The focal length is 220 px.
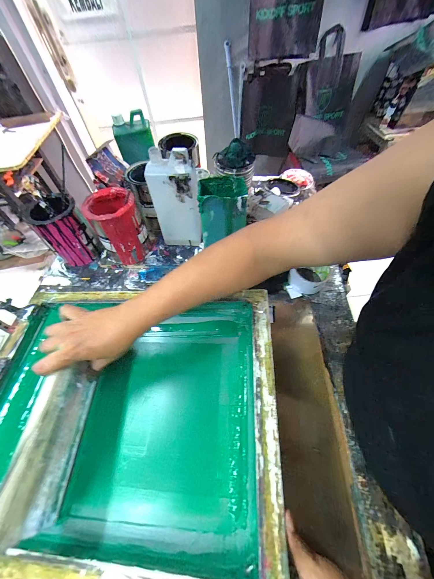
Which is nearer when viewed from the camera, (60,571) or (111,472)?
(60,571)

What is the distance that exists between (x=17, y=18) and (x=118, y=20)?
572 mm

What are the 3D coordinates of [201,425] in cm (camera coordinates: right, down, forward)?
(-2.5, 21.4, 34.7)

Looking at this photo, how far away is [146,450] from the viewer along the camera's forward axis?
332 mm

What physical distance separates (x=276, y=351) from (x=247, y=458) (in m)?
0.36

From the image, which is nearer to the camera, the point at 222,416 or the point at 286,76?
the point at 222,416

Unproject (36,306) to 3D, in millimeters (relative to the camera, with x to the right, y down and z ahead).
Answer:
(-382, 36, 464)

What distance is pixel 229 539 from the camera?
274mm

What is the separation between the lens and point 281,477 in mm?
274

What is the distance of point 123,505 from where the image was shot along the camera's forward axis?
304 millimetres

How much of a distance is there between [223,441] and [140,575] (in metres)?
0.16

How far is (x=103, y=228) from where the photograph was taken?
463 millimetres

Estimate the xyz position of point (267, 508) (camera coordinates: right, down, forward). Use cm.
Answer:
(5.9, 25.7, 25.9)

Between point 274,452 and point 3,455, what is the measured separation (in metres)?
0.42

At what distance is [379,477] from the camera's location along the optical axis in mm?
329

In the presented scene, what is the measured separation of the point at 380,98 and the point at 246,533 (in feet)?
7.95

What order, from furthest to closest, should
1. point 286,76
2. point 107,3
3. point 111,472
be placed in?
point 286,76, point 107,3, point 111,472

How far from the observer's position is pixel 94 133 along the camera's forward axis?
1.71 meters

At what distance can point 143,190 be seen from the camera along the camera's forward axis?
0.53 meters

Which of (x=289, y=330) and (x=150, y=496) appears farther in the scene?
(x=289, y=330)

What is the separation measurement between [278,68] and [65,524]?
2033mm

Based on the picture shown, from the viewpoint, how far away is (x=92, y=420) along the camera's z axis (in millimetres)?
374

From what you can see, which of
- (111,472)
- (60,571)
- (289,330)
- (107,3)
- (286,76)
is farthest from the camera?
(286,76)
